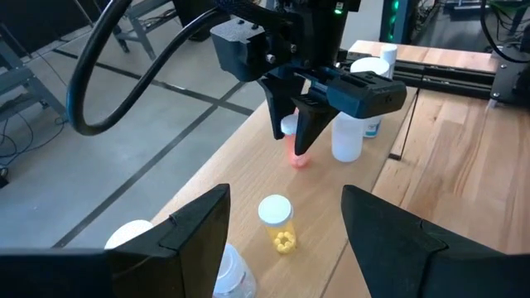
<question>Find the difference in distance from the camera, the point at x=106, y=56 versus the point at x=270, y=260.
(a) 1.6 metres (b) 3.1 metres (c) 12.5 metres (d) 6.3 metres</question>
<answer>b</answer>
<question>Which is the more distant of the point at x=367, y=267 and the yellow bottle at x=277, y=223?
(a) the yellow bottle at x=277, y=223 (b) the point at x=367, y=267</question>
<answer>a</answer>
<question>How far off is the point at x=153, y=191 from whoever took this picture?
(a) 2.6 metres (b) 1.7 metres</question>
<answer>b</answer>
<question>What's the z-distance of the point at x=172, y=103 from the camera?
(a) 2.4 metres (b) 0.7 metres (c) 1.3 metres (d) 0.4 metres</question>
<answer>a</answer>
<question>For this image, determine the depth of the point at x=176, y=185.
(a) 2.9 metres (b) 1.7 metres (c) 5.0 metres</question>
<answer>b</answer>
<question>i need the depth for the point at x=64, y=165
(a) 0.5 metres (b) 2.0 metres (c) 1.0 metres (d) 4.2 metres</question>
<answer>b</answer>
